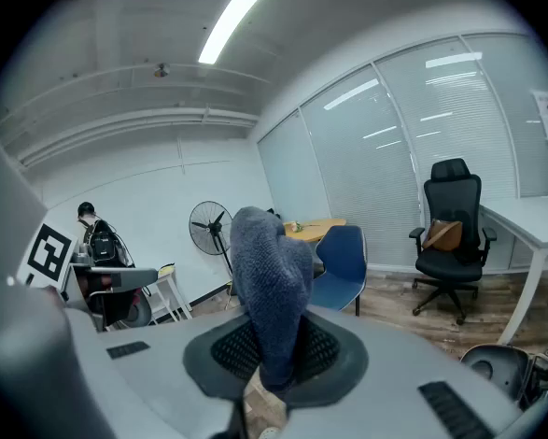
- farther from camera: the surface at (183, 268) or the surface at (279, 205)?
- Farther: the surface at (279, 205)
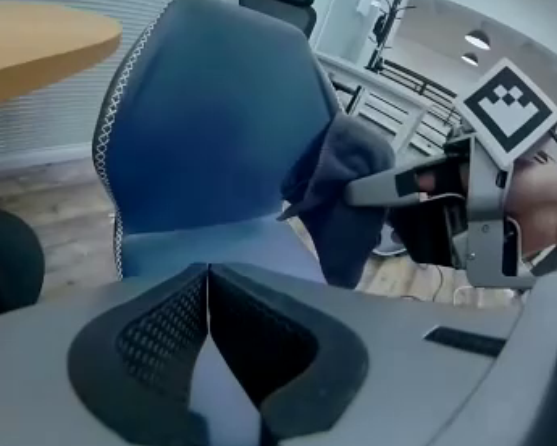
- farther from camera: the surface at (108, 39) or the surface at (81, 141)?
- Farther: the surface at (81, 141)
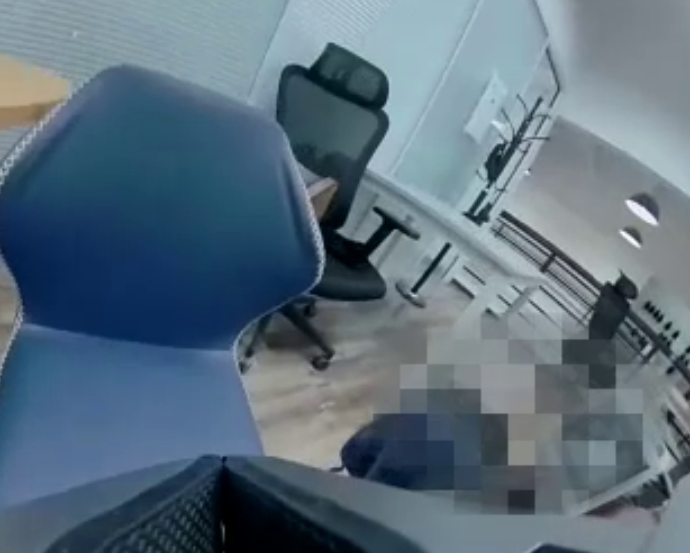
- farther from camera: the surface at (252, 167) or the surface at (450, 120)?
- Farther: the surface at (450, 120)
